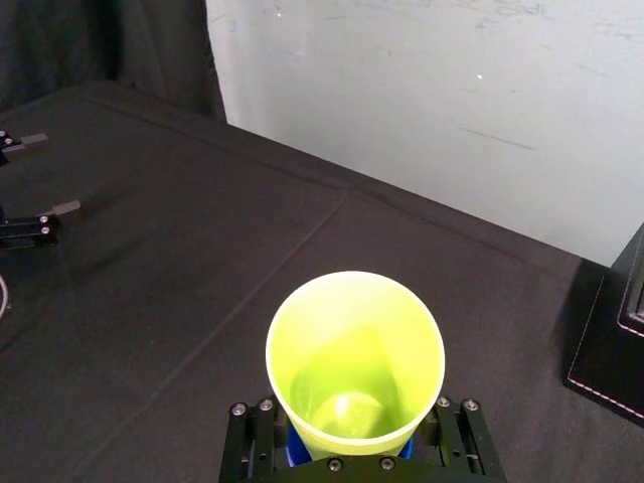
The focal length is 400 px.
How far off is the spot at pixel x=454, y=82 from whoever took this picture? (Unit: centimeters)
~62.8 cm
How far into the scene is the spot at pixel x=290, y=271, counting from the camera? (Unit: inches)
~15.5 in
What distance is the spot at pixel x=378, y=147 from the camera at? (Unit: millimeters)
~800 mm
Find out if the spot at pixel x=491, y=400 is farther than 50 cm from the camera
no
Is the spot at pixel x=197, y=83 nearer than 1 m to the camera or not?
yes
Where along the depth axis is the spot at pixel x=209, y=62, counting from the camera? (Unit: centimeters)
~77.2 cm
